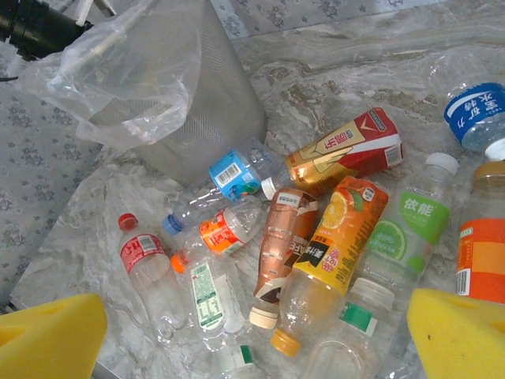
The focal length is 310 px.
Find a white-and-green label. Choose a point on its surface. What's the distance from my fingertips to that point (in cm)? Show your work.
Where the fingertips would meet: at (257, 306), depth ≈ 9.3 cm
White-and-green label: at (209, 296), depth ≈ 36.0 cm
Forward = object depth - fingertip depth = 36.0 - 9.3 = 26.7 cm
Right of the fingertips ≈ -5.3 cm
Down from the fingertips ≈ 8.9 cm
Straight-line distance = sqrt(forward^2 + right^2 + down^2) = sqrt(26.7^2 + (-5.3)^2 + 8.9^2) = 28.6 cm
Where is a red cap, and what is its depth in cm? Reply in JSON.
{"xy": [127, 222], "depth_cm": 52.0}
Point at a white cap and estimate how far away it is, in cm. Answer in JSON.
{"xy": [442, 163], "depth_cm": 33.2}
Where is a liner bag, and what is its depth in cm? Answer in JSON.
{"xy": [118, 79], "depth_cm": 29.9}
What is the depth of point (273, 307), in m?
0.354
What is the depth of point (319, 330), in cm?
31.3
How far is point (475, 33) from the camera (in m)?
0.444
